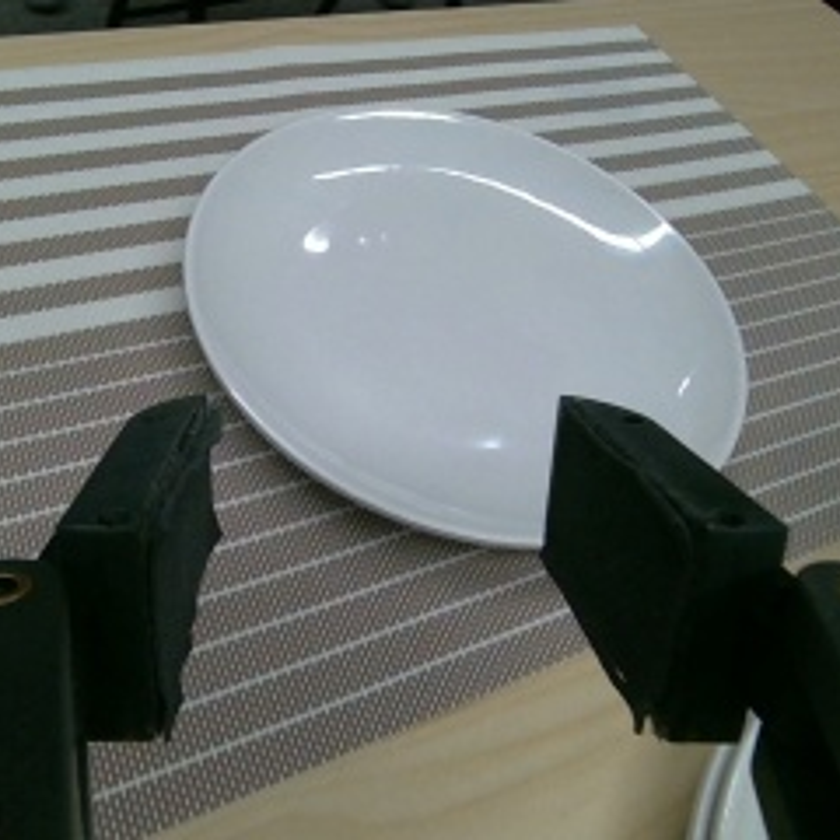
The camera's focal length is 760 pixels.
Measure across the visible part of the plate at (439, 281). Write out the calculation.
True size: about 19.7 cm
Edges: (197, 213), (731, 442)
Apparent size = sqrt((731 - 197)^2 + (442 - 213)^2) = 581 px
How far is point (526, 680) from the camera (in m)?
0.212
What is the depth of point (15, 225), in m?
0.274
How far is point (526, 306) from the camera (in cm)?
29.2
